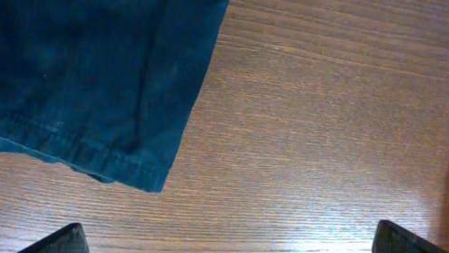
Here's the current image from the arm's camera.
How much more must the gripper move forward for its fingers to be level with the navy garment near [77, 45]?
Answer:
6.5 centimeters
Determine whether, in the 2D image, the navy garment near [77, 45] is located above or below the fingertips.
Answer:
above
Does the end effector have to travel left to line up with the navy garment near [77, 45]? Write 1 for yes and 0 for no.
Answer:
1
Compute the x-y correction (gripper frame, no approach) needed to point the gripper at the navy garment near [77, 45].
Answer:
6.9 centimeters to the left, then 5.0 centimeters up
